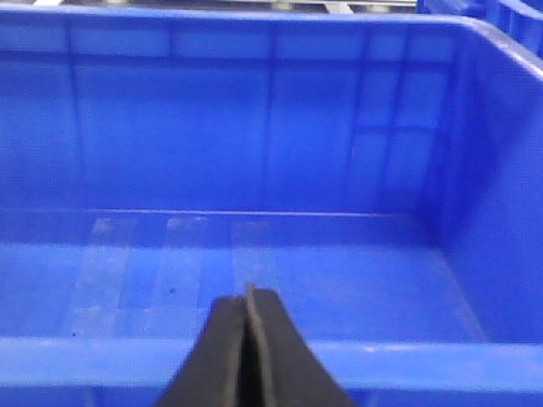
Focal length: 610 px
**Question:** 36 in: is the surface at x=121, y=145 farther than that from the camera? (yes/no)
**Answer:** No.

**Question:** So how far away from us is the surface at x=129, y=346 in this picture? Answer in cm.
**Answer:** 14.3

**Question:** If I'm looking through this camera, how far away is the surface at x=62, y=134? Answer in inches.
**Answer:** 16.6

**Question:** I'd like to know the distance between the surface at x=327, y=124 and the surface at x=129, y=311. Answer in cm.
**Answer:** 18.4

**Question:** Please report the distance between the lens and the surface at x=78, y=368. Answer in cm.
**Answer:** 13.7

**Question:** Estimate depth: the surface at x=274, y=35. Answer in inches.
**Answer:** 15.6

